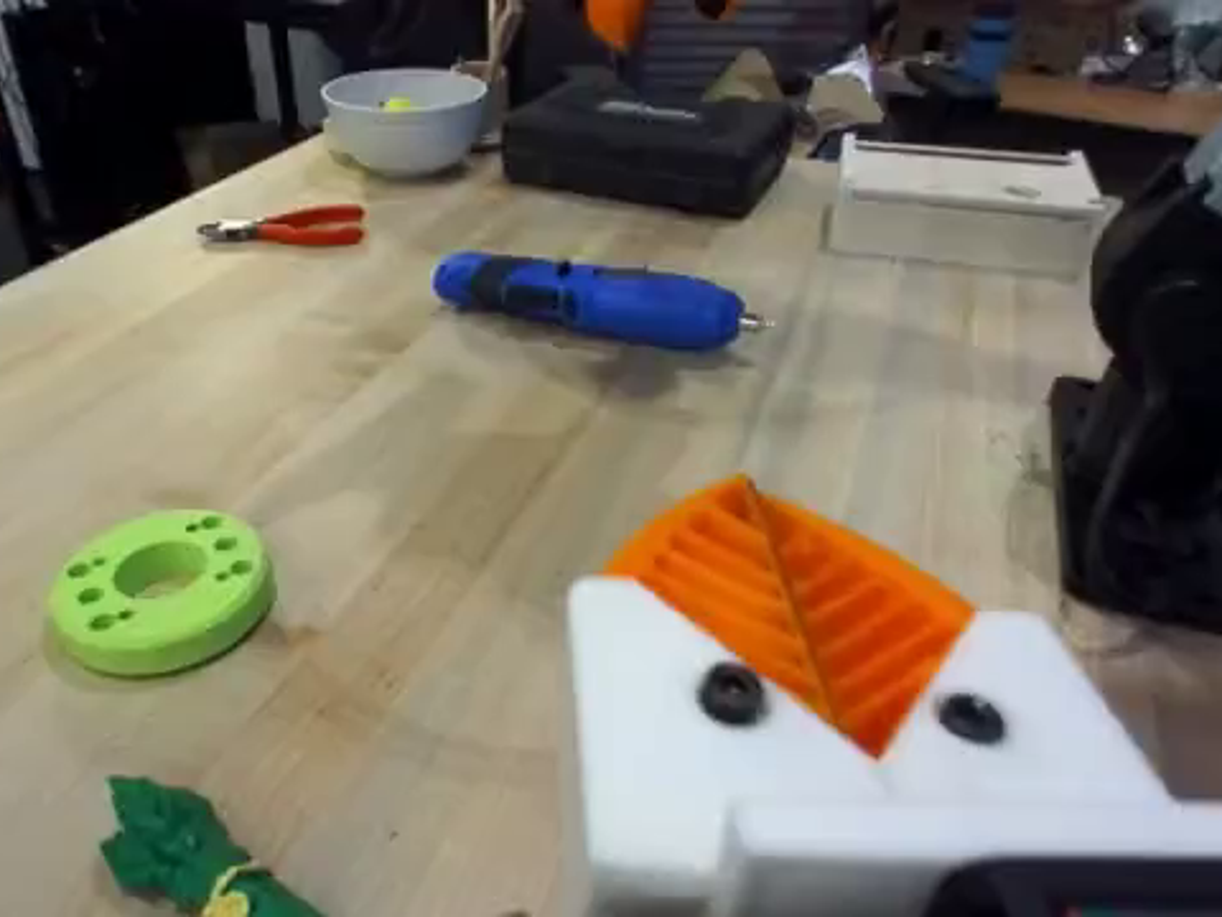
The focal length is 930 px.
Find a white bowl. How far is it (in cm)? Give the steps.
Location: (411, 141)
Endpoints: (327, 122), (479, 122)
Size in the image = 479 - 327 = 152 px
Physical size ~ 13.8 cm
Distance from the camera = focal length * physical size / size in the image = 930 * 13.8 / 152 = 84.4 cm
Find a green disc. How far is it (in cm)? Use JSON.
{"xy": [166, 587], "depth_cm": 41.1}
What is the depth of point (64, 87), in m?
2.230
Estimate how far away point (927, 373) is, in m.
0.576
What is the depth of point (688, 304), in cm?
56.9
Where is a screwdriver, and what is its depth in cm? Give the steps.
Location: (625, 304)
Endpoints: (433, 277), (769, 325)
Size in the image = sqrt((769 - 433)**2 + (325 - 277)**2) = 339 px
Physical size ~ 22.7 cm
Distance from the camera = focal length * physical size / size in the image = 930 * 22.7 / 339 = 62.3 cm
